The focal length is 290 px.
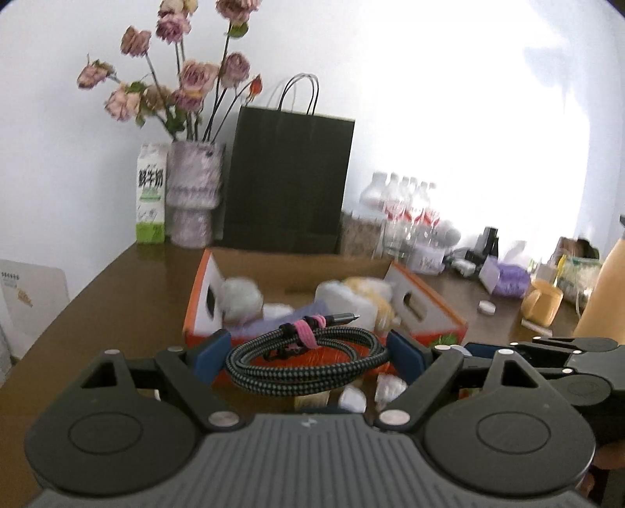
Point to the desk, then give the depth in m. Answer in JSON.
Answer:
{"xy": [117, 297], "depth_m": 0.389}

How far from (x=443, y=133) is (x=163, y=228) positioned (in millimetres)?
783

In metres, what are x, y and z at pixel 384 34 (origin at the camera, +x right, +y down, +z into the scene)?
(0.199, -0.604, 0.588)

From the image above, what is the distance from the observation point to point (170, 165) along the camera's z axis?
565 millimetres

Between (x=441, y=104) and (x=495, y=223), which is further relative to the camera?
(x=495, y=223)

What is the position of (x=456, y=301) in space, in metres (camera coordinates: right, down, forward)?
(0.311, 0.085, 0.564)

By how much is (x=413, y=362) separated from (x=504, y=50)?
3.540 feet

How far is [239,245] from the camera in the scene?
0.636 metres

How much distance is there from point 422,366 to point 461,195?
0.833 m

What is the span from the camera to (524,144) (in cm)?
74.3

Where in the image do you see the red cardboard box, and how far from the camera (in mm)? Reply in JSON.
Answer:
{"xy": [426, 309], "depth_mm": 408}

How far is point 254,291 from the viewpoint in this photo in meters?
0.376

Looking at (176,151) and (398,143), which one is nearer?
(176,151)

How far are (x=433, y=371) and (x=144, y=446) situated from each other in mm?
81

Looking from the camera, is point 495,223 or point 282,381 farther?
point 495,223

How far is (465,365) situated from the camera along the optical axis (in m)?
0.087

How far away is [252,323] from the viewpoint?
0.372 meters

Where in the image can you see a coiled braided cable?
[309,364]

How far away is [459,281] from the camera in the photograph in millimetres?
676

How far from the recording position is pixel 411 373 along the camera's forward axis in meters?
0.113
